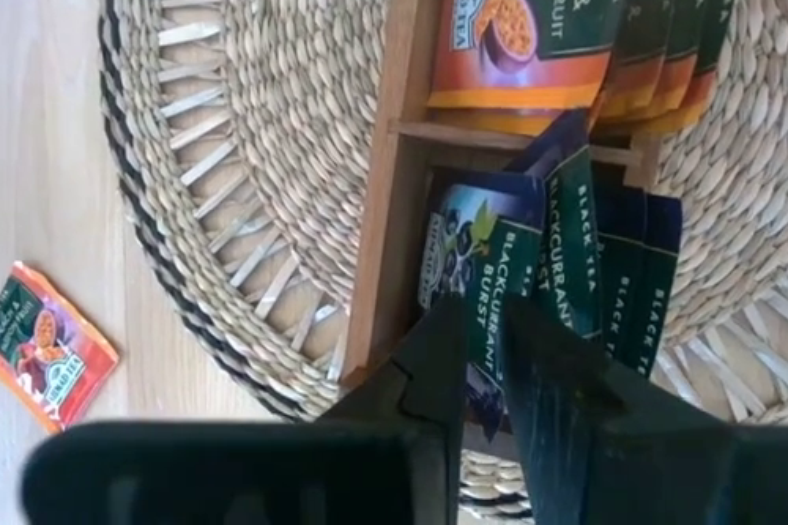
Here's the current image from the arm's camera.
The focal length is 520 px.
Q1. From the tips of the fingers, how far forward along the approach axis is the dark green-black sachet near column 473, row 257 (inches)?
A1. 1.4 inches.

